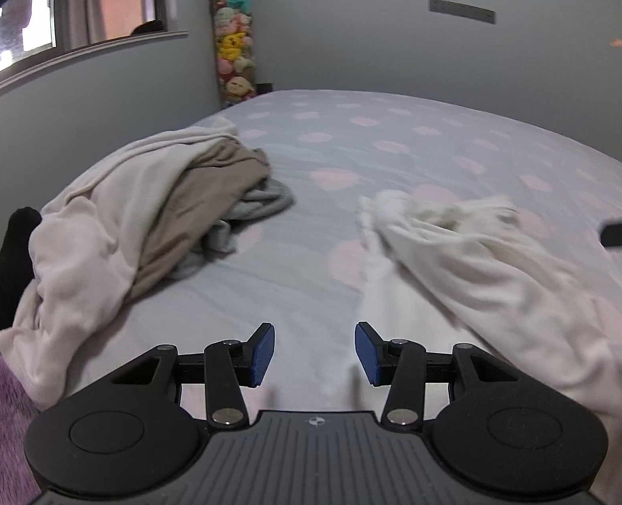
Would you say the surface at (x=89, y=399) or the surface at (x=139, y=265) is farther from the camera?

the surface at (x=139, y=265)

Not the pixel distance, the real one: how far is the surface at (x=308, y=225) from the surface at (x=139, y=265)? A rough figure will do.

19 cm

Along the viewing direction, how far away is the surface at (x=495, y=64)? A rough figure will do.

132 cm

